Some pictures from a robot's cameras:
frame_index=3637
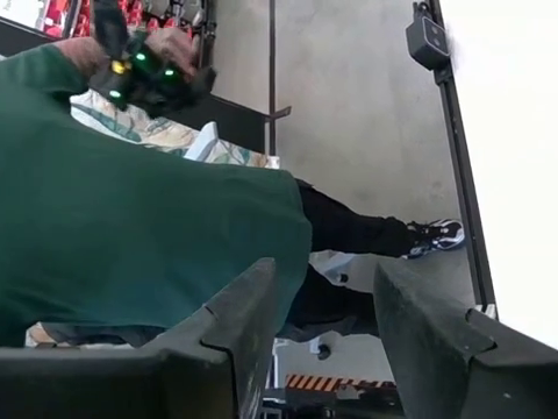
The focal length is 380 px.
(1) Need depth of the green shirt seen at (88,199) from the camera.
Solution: 53 centimetres
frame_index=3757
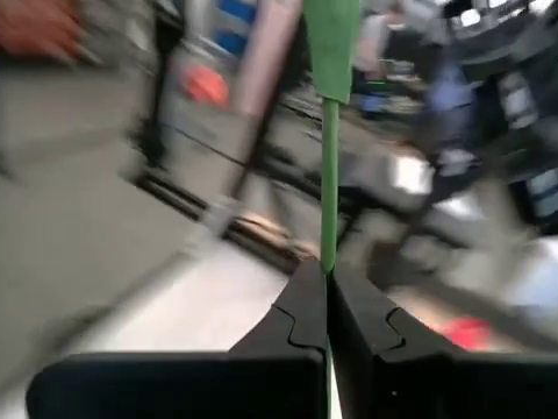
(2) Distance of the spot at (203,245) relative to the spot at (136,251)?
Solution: 140 centimetres
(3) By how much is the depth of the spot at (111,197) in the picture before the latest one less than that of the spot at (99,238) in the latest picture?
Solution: 152 centimetres
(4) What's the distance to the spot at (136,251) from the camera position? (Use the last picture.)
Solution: 210 centimetres
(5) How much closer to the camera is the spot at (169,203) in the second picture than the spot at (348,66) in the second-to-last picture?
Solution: 115 centimetres
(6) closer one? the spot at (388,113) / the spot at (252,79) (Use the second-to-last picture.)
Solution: the spot at (388,113)
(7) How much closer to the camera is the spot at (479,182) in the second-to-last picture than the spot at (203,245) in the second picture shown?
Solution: 46 centimetres
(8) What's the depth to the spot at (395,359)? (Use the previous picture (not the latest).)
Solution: 9 centimetres
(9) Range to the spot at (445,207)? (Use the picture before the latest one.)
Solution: 142 centimetres
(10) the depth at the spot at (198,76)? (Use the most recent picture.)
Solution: 342 centimetres
